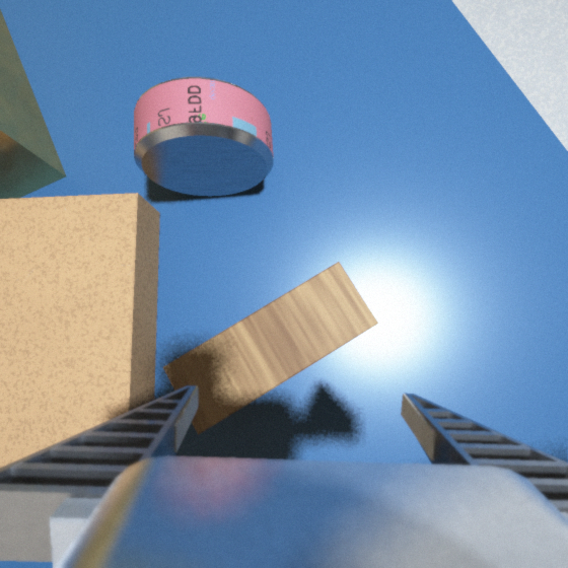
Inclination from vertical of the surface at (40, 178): 0°
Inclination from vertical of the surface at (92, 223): 90°
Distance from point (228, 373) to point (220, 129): 136 mm
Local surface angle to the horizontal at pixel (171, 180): 90°
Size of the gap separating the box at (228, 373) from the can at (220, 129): 75 mm
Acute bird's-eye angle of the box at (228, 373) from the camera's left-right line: 31°
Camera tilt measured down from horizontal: 81°
